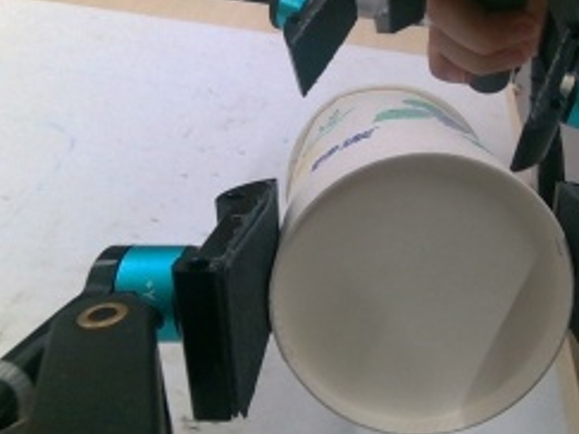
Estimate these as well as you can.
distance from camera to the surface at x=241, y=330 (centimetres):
8.3
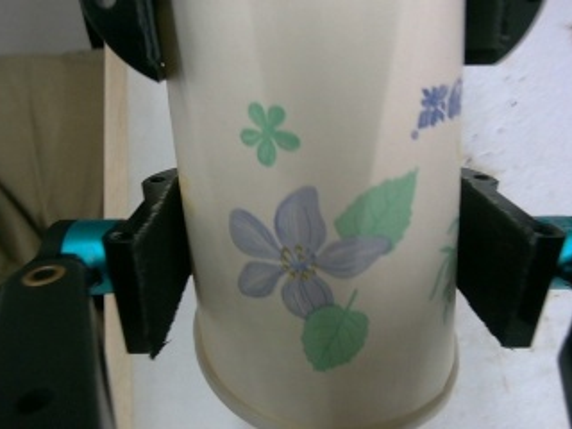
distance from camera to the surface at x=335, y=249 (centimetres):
7.2
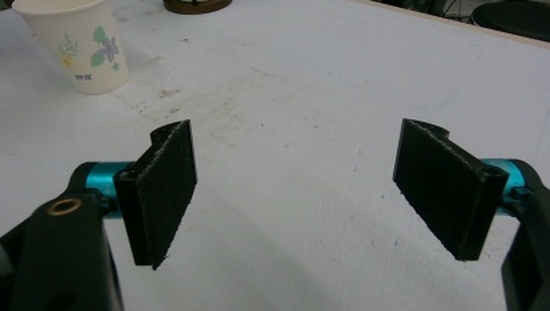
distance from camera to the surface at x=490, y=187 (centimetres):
7.2
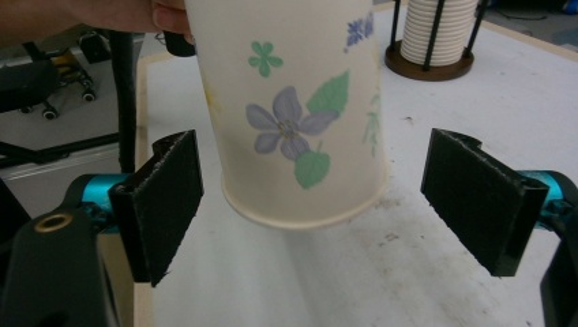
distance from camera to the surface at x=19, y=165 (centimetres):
113.2
